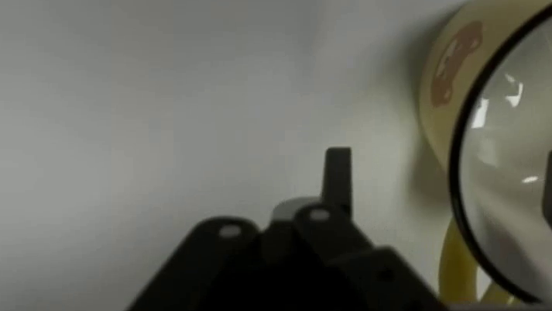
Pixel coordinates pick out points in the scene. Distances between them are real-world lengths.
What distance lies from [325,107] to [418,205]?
5.7 centimetres

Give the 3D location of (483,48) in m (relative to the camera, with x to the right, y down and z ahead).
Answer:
(0.055, -0.028, 0.143)

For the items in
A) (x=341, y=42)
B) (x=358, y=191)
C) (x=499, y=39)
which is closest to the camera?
(x=499, y=39)

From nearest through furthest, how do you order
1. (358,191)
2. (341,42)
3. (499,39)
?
(499,39) < (341,42) < (358,191)

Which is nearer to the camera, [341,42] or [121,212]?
[341,42]

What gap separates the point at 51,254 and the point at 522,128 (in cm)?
19.8

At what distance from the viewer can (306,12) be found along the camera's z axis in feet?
0.68

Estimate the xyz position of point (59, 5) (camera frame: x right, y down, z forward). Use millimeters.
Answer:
(-77, -54, 212)

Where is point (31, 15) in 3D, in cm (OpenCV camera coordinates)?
(-8.7, -5.1, 21.4)

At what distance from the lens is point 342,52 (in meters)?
0.21

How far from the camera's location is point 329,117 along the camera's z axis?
0.720ft

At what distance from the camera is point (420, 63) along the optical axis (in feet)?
0.69

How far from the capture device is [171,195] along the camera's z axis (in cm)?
23.6

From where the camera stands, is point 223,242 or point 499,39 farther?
point 499,39

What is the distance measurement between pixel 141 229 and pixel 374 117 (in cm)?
10.5

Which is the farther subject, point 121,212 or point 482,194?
point 121,212

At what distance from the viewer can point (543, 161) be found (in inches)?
8.56

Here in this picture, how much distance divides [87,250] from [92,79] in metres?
0.07

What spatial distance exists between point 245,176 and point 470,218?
4.05 inches

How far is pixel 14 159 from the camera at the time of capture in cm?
23.6

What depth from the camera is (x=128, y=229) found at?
0.798 feet

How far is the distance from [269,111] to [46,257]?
0.366ft

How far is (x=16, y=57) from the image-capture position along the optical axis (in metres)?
0.22
